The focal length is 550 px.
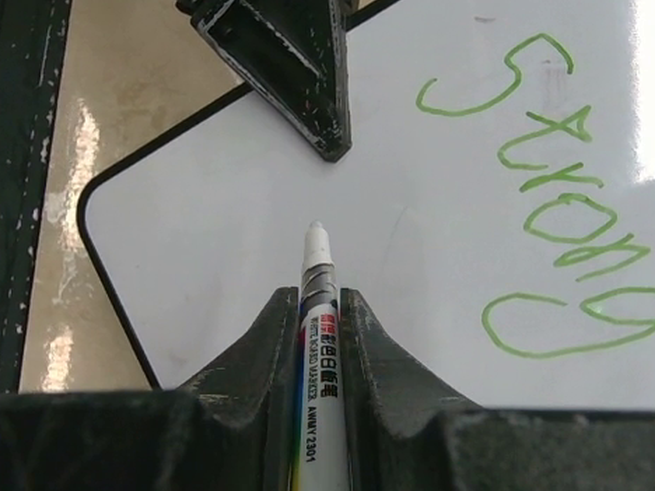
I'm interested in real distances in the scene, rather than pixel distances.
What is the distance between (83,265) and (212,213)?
0.123 m

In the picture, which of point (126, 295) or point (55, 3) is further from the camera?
point (55, 3)

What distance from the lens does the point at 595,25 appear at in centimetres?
20.8

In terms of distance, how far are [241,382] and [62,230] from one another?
1.005ft

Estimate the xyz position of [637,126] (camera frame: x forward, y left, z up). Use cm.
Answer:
(20.5, -11.7, 4.5)

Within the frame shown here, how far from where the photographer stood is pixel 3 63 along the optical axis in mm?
363

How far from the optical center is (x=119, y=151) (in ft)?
1.217

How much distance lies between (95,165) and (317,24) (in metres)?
0.203

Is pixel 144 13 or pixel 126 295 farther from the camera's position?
pixel 144 13

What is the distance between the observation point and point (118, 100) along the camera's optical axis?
1.250 feet

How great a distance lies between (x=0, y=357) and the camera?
0.316 meters

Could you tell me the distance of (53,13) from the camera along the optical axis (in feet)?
1.263

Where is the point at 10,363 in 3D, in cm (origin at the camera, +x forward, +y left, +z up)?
(31.7, 18.4, -6.8)

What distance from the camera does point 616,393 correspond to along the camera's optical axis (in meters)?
0.213

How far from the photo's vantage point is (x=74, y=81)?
1.237 feet

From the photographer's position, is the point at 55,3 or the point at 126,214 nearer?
the point at 126,214

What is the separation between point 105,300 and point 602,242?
0.279m

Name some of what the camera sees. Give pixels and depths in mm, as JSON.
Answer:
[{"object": "whiteboard", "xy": [427, 311], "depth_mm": 238}, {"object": "white marker", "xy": [319, 423], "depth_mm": 98}]
